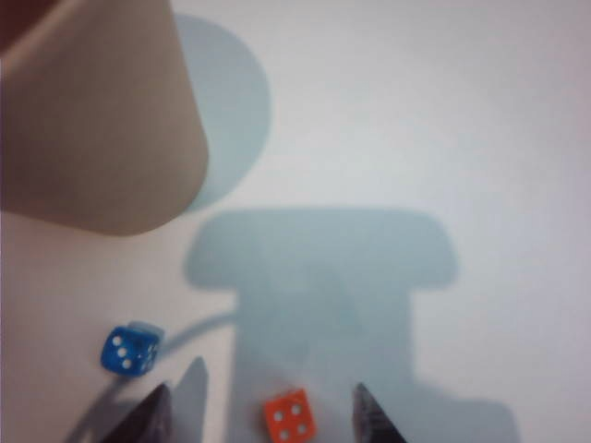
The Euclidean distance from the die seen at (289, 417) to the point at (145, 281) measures 6.1 centimetres.
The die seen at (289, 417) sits 11.5 centimetres from the camera.
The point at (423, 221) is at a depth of 13.9 centimetres.
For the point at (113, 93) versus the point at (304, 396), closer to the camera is the point at (113, 93).
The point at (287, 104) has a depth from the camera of 14.9 centimetres.
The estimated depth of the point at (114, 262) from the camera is 13.6 centimetres.
